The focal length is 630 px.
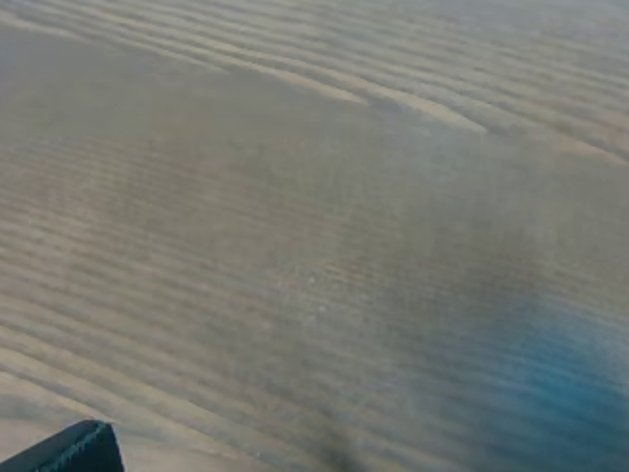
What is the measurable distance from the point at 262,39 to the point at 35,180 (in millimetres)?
137

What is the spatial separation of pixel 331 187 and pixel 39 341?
129 mm

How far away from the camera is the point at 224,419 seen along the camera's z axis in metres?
0.22

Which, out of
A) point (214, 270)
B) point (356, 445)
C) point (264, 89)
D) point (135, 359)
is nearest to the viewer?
point (356, 445)

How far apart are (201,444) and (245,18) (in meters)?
0.24

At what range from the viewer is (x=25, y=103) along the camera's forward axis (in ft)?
1.05

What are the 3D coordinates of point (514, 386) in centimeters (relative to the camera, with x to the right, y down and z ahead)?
(7.3, 5.5, 21.9)

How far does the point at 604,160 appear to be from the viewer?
28.6cm

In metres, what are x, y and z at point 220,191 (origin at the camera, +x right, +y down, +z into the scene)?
(-0.040, -0.019, 0.282)

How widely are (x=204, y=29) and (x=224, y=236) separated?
5.73 inches

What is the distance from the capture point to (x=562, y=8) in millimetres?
364

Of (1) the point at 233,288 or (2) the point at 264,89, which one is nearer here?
(1) the point at 233,288

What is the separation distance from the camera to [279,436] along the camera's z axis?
0.701 feet

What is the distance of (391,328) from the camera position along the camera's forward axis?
237mm

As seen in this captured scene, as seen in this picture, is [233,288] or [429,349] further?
[233,288]

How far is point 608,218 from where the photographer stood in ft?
0.87

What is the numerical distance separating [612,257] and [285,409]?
149 millimetres

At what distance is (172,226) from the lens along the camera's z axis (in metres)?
0.27

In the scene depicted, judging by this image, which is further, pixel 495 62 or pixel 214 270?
pixel 495 62

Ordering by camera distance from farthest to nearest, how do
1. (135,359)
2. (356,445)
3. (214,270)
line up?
(214,270) > (135,359) > (356,445)

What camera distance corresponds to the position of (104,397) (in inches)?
8.88

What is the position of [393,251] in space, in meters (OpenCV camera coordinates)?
(0.033, 0.006, 0.258)

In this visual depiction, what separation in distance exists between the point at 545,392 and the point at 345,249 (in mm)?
97
